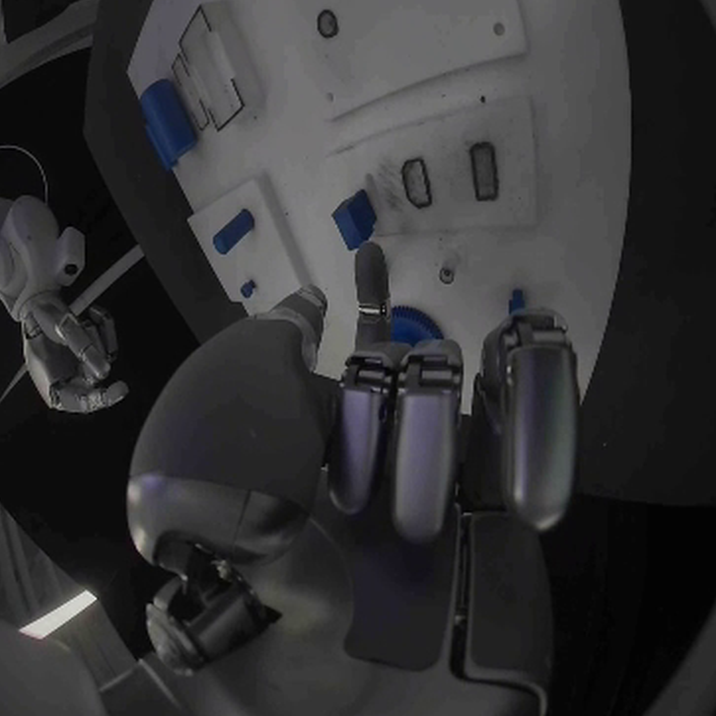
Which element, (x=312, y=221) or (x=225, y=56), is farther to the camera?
(x=312, y=221)

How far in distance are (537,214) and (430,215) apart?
0.06 meters

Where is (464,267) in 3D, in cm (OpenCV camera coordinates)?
(6.8, -4.4, 15.9)

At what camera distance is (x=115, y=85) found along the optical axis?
6.94 inches

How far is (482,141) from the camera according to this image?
0.10 metres

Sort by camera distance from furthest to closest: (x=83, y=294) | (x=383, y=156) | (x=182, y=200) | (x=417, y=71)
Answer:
(x=83, y=294) → (x=182, y=200) → (x=383, y=156) → (x=417, y=71)

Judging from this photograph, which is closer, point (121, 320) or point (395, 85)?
point (395, 85)

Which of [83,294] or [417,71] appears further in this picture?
[83,294]

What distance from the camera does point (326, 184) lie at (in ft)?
0.53

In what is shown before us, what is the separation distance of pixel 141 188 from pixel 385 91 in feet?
1.42

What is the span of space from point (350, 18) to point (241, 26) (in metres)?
0.09

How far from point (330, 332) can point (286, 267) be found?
75mm

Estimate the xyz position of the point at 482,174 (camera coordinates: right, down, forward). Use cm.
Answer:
(6.4, -6.9, 11.1)

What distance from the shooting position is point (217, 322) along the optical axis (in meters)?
0.44

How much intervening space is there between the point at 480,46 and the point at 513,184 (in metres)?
0.05

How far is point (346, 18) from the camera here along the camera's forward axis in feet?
0.28

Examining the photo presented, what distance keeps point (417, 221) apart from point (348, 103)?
67 millimetres

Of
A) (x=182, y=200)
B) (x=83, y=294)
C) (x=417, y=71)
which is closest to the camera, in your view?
(x=417, y=71)

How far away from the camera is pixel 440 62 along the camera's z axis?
0.282 feet

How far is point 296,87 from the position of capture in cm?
12.6

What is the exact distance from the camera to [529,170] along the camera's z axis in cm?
9.9

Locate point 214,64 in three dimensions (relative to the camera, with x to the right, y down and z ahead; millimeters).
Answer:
(-90, -154, 112)

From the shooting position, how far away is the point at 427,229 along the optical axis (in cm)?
14.7
